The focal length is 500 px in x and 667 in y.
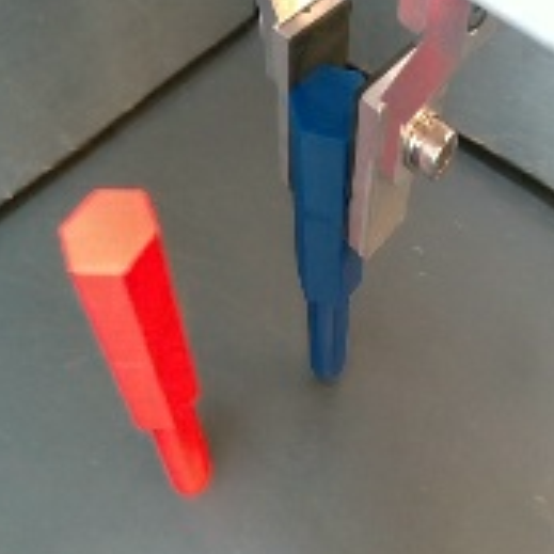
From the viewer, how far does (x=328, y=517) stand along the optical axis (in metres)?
0.182

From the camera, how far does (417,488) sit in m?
0.185

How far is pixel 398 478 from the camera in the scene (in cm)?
18.7

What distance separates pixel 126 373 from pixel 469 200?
194mm

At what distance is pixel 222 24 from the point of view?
1.089ft

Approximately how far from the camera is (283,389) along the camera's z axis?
8.23 inches

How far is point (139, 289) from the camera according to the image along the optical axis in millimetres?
117

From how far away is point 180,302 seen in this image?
23.4cm

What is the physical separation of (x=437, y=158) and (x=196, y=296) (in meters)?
0.143

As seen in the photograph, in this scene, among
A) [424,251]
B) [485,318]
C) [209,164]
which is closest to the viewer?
[485,318]

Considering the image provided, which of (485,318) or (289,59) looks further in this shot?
(485,318)

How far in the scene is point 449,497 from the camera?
0.598ft

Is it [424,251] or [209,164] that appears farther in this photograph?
[209,164]

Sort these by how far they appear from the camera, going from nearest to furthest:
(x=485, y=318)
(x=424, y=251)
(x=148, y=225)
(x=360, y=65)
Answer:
(x=148, y=225), (x=485, y=318), (x=424, y=251), (x=360, y=65)

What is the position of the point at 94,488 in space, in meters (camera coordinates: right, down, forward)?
(-0.069, 0.060, 0.192)

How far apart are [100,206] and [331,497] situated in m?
0.116

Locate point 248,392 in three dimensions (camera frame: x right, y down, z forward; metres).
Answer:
(-0.012, 0.036, 0.209)

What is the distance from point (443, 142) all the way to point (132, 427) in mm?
148

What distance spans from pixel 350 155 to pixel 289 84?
0.022 metres

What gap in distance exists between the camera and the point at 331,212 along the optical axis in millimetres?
146

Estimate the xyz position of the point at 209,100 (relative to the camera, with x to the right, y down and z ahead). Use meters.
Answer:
(-0.040, -0.080, 0.310)

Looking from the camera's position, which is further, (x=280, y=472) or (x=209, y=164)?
(x=209, y=164)

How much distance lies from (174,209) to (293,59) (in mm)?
142
